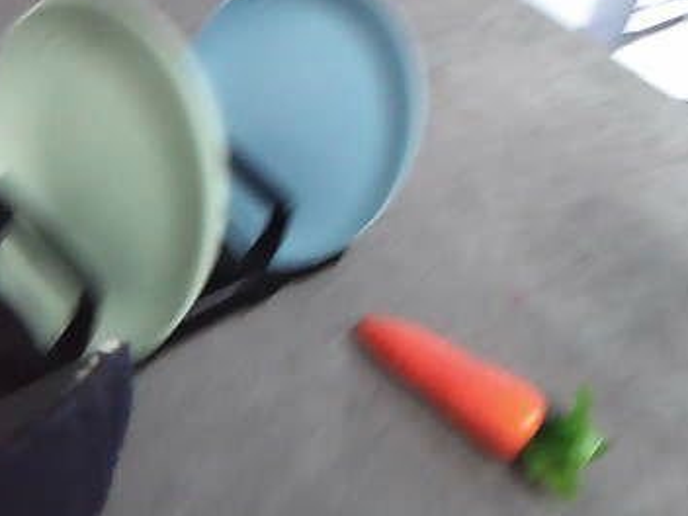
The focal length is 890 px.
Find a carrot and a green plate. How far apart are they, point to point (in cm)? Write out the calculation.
Carrot: pixel (495, 407), depth ≈ 53.6 cm
Green plate: pixel (96, 118), depth ≈ 51.1 cm
Gap in the image plane ≈ 28.8 cm
Depth gap = 53.6 - 51.1 = 2.5 cm
Distance = √(gap in the image plane² + depth gap²) = √(28.8² + 2.5²) = 28.9 cm
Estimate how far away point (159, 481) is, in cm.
47.0
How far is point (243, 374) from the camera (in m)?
0.54
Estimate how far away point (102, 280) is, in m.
0.51
